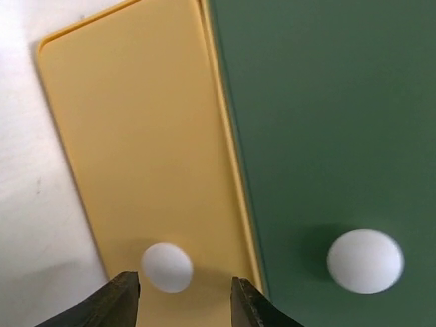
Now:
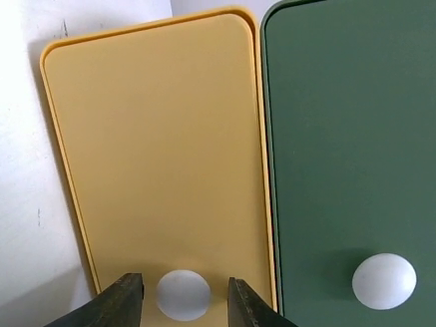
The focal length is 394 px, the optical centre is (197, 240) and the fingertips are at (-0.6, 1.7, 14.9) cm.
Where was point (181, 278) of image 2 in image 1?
[165, 252]
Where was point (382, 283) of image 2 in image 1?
[361, 263]
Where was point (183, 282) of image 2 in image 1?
[166, 255]
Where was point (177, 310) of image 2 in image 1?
[163, 282]
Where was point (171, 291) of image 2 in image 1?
[156, 263]
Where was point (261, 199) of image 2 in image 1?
[231, 181]
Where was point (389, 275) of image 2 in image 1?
[369, 254]
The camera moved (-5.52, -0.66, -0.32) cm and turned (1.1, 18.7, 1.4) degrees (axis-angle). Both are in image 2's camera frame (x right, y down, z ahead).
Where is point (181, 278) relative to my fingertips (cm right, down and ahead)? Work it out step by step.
Match in image 1: (165, 252)
Lens distortion: small
Corrected for the turn = (165, 252) rotated by (-1.1, -18.7, -1.4) degrees = (27, 264)
Disparity in x = 27 - 181 = -154 px
Pixels from centre = 27 - 197 = -170 px
Depth = (focal length * move right - pixels from centre * move ahead) / disparity = (394 * (-5.52) - (-170) * (-0.32)) / (-154) = (-2174.88 - 54.4) / (-154) = -2229.28 / (-154) = 14.5 cm
Right of the camera = (x - centre x) * depth / focal length = (181 - 197) * 14.5 / 394 = -0.6 cm
Down from the camera = (y - centre y) * depth / focal length = (278 - 240) * 14.5 / 394 = 1.4 cm
From the fingertips = (right, down, depth) - fingertips = (-0.6, 1.4, 14.5) - (-0.6, 1.7, 14.9) = (0.0, -0.3, -0.4) cm
Would the fingertips close on that exact spot? yes
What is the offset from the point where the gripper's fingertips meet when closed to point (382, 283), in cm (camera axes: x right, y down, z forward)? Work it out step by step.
Match in image 1: (361, 263)
Lens distortion: small
Corrected for the turn = (361, 263) rotated by (-1.1, -18.7, -1.4) degrees = (225, 266)
Disparity in x = 225 - 382 = -157 px
Pixels from centre = 225 - 197 = 28 px
Depth = (focal length * move right - pixels from centre * move ahead) / disparity = (394 * (-5.52) - 28 * (-0.32)) / (-157) = (-2174.88 - (-8.96)) / (-157) = -2165.92 / (-157) = 13.8 cm
Right of the camera = (x - centre x) * depth / focal length = (382 - 197) * 13.8 / 394 = 6.5 cm
Down from the camera = (y - centre y) * depth / focal length = (283 - 240) * 13.8 / 394 = 1.5 cm
From the fingertips = (right, down, depth) - fingertips = (6.5, 1.5, 13.8) - (-0.6, 1.7, 14.9) = (7.1, -0.2, -1.1) cm
Would the fingertips close on that exact spot? no
